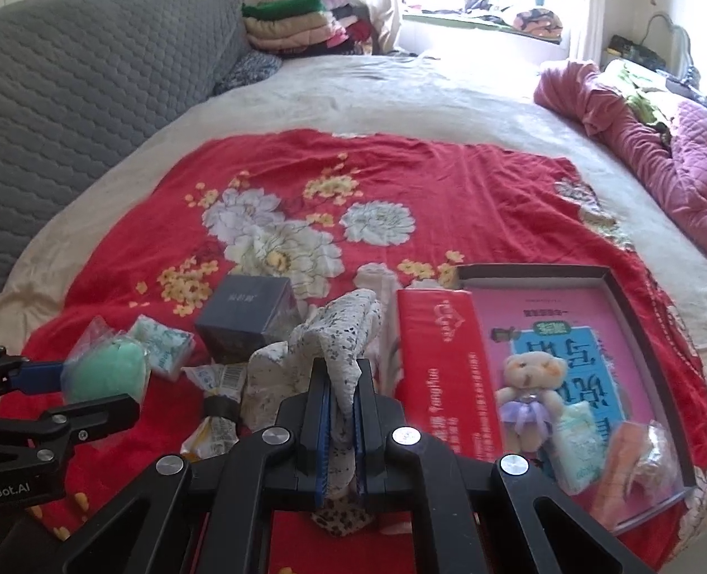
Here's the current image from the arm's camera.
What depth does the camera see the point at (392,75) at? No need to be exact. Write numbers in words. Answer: one hundred sixteen centimetres
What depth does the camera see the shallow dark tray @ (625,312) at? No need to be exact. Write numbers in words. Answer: thirty-two centimetres
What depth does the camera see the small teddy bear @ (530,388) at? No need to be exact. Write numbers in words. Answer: twenty-six centimetres
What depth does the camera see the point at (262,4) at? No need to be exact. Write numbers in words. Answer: one hundred forty centimetres
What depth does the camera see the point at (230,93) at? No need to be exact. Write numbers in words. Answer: one hundred six centimetres
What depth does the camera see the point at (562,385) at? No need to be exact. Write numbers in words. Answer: twenty-nine centimetres
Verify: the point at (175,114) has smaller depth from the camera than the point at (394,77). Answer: yes
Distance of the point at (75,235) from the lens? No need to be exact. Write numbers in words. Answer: forty-nine centimetres
